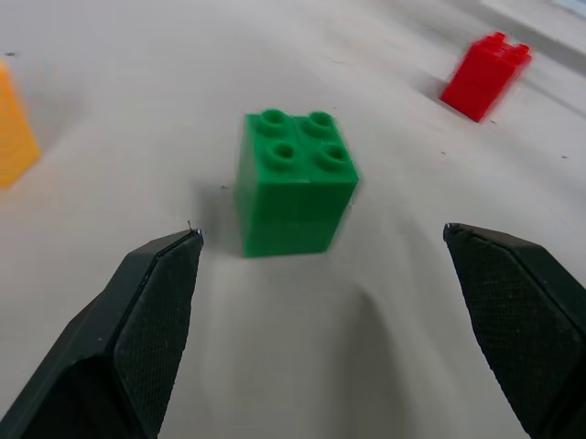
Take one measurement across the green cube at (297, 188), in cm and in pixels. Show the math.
Real span ≈ 4.7 cm
Endpoints: (297, 115), (297, 253)
Span in the image = 253 − 115 = 138 px
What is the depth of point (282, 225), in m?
0.115
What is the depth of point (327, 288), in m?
0.122
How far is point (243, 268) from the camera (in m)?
0.121
